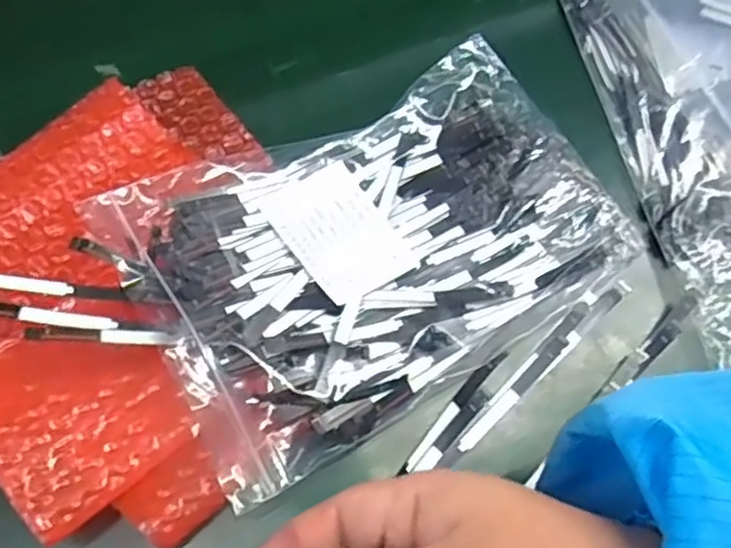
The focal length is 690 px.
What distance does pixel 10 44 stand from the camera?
134.0cm

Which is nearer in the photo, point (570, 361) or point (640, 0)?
point (570, 361)

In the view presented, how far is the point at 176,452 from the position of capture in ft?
0.931

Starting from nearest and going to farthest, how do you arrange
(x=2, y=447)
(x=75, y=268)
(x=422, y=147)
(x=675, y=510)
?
(x=675, y=510), (x=2, y=447), (x=75, y=268), (x=422, y=147)

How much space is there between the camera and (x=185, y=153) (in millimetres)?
354

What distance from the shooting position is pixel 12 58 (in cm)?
136.1

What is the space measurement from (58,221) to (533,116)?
244 mm

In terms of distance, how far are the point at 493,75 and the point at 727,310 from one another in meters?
0.172

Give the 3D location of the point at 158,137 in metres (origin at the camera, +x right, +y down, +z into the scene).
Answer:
(-0.098, -0.064, 0.326)

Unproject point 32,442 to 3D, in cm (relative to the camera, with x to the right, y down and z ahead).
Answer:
(-13.2, 6.7, 27.3)

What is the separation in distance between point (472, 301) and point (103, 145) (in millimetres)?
186

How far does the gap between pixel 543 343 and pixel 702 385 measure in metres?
0.101

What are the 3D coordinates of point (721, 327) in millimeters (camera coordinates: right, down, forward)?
(173, 26, 336)

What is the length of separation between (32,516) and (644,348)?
277 mm

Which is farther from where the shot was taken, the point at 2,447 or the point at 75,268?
the point at 75,268

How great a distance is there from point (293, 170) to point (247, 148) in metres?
0.030

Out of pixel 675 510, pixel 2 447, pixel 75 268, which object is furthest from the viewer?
pixel 75 268

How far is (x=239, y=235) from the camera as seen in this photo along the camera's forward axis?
32.9cm

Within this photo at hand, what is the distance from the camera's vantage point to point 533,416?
1.061 feet

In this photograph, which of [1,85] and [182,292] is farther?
[1,85]

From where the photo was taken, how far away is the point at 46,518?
0.860ft

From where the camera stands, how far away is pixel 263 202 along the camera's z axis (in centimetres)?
34.1

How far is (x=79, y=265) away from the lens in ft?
1.037
